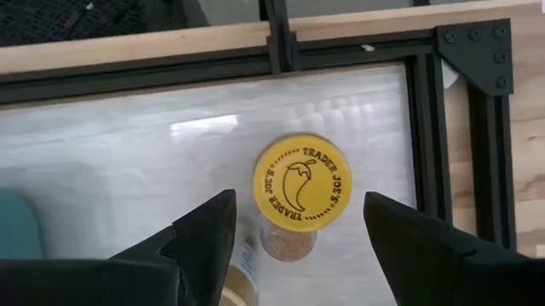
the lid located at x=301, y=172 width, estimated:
1.9 in
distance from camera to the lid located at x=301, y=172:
5.2 in
